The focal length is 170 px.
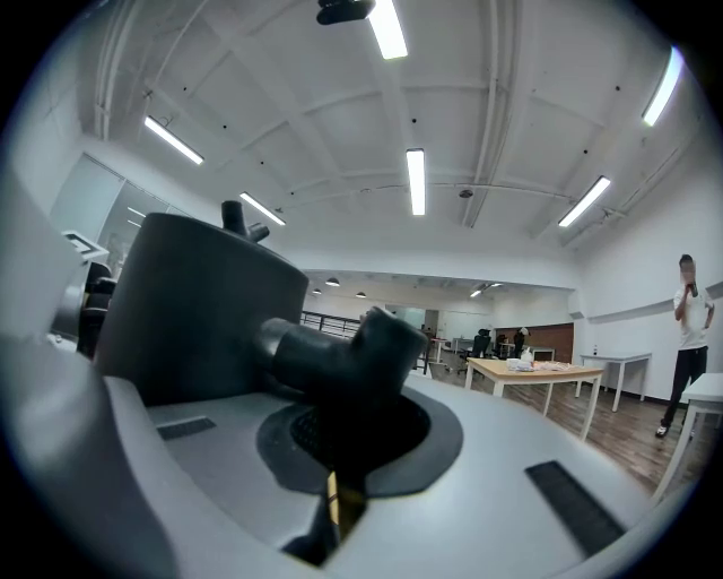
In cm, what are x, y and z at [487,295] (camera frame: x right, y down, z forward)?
(434.6, 37.5, 518.5)

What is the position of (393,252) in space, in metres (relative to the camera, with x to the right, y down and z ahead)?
(0.764, -0.795, 4.129)

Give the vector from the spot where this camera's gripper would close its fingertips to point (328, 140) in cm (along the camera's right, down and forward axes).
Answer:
(-60.9, -262.7, 238.4)

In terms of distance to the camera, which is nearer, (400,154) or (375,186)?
(400,154)

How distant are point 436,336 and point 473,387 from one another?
2.516 m

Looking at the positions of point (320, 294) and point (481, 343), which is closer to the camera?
point (481, 343)

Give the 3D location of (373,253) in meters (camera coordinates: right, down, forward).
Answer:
(0.271, -0.793, 4.297)

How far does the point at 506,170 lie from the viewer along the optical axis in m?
2.012

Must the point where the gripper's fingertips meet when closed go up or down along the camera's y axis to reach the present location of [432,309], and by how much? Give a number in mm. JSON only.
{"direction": "down", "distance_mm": 747}

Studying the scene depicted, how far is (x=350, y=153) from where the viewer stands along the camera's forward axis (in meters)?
2.708

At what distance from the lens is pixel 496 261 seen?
3294 mm

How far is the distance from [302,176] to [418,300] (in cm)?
482.5

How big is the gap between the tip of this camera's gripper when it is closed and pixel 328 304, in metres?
6.136

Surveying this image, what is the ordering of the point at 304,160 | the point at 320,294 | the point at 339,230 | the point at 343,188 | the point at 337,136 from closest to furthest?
1. the point at 337,136
2. the point at 304,160
3. the point at 343,188
4. the point at 339,230
5. the point at 320,294

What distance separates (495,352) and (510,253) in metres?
4.157

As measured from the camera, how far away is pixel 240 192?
12.669ft

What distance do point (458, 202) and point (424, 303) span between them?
3231 millimetres

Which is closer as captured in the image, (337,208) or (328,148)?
(328,148)

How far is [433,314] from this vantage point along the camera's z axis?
544.5 centimetres

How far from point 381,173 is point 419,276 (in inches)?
93.06

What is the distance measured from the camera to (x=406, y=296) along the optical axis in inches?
217.12

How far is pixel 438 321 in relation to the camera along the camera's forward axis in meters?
5.399

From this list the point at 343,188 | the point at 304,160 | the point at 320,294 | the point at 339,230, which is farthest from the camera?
the point at 320,294

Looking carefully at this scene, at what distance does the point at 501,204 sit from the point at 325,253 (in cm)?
442.4

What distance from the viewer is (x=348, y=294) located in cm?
590.8

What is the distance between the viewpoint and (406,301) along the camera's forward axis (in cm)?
549.7

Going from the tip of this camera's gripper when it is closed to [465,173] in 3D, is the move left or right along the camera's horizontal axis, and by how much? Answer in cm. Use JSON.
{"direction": "right", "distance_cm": 185.7}
